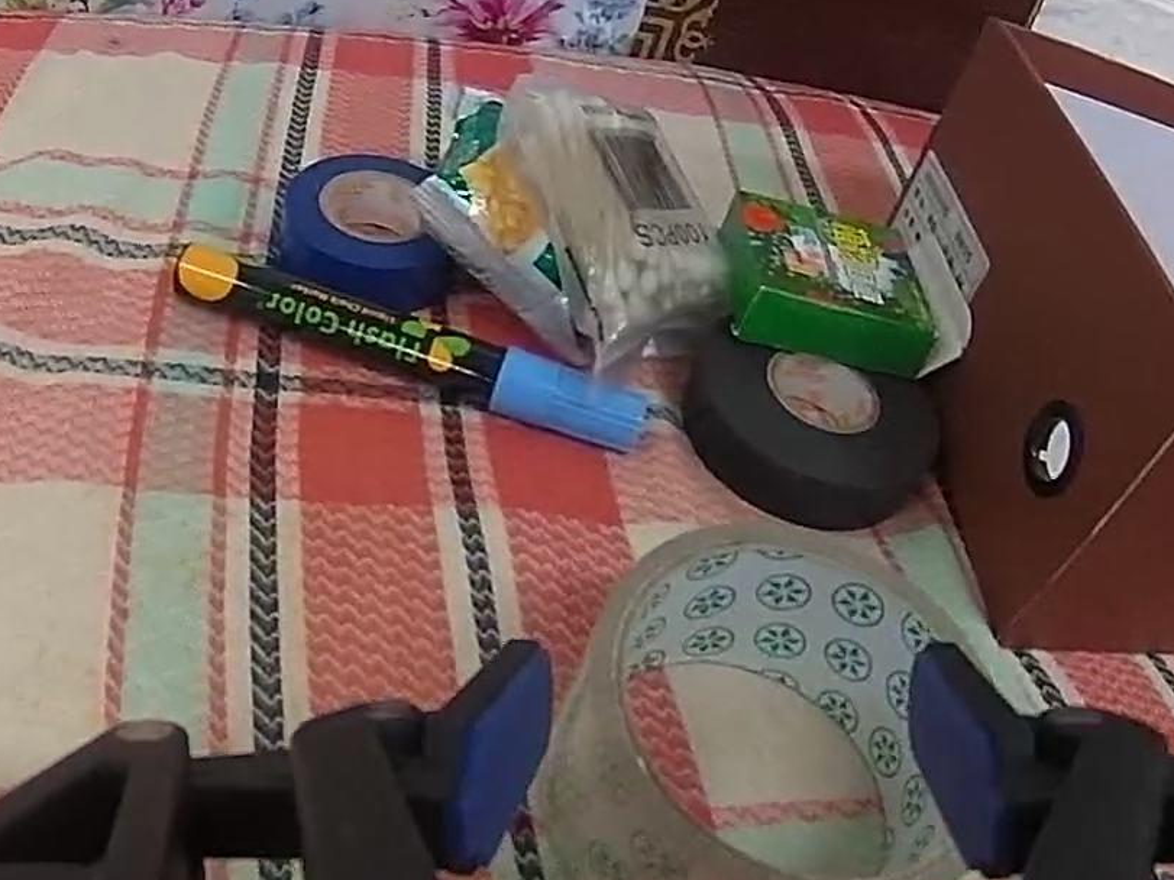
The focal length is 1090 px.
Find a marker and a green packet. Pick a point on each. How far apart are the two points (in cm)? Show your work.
Marker: at (411, 349), depth ≈ 27.0 cm
Green packet: at (831, 280), depth ≈ 31.9 cm
Difference in the image plane ≈ 11.4 cm
Depth difference = 31.9 − 27.0 = 4.9 cm
Distance = √(difference in the image plane² + depth difference²) = √(11.4² + 4.9²) = 12.4 cm
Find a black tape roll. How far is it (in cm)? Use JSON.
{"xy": [812, 424], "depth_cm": 29.8}
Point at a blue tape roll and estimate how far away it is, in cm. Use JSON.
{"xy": [368, 229], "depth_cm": 29.0}
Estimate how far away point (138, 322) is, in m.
0.26
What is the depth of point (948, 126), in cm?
35.2
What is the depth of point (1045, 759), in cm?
9.5
